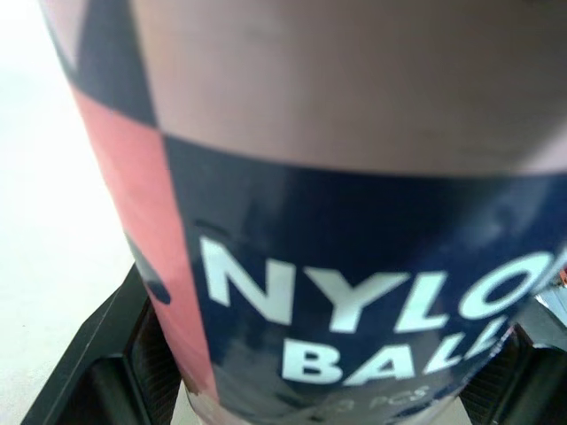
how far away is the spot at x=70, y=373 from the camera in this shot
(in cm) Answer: 5 cm
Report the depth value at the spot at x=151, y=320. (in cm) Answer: 6 cm
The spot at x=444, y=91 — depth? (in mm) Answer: 35 mm
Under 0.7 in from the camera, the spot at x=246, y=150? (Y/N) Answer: N
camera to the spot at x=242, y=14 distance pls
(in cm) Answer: 3 cm
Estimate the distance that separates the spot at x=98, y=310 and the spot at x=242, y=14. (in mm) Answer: 56 mm
